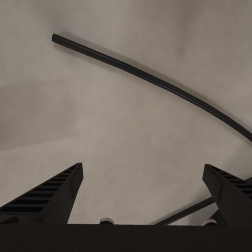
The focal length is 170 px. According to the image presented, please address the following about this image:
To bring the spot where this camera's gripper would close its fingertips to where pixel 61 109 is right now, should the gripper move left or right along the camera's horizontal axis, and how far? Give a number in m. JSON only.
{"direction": "left", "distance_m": 0.075}

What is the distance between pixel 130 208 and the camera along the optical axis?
0.686 feet

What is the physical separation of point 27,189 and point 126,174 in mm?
119

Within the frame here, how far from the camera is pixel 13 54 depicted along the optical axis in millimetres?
148

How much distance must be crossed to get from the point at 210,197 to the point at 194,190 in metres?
0.023

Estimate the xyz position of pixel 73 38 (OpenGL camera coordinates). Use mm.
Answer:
(-46, 76, -144)

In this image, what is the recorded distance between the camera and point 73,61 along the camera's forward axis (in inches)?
5.92

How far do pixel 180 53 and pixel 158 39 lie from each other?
0.023 metres

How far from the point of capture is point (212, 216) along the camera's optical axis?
21.3 centimetres

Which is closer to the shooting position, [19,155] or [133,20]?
[133,20]

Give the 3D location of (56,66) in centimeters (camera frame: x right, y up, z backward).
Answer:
(-6.4, 5.4, -15.2)

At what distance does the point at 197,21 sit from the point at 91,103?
0.388ft

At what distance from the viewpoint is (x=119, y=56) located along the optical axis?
0.491 ft

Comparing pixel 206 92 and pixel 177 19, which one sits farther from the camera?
pixel 206 92

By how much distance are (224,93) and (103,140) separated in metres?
0.130

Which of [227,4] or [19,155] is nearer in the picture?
[227,4]

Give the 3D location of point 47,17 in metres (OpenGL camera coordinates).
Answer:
(-0.065, 0.091, -0.139)

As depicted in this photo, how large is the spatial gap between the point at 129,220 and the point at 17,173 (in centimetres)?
14.8

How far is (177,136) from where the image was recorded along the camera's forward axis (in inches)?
6.96

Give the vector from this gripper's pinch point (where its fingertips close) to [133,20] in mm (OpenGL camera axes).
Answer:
(-6, 120, -28)

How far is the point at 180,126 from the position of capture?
0.173 metres

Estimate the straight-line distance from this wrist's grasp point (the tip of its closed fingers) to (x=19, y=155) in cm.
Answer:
14.5

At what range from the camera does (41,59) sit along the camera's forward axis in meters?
0.149

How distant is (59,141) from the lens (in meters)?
0.177
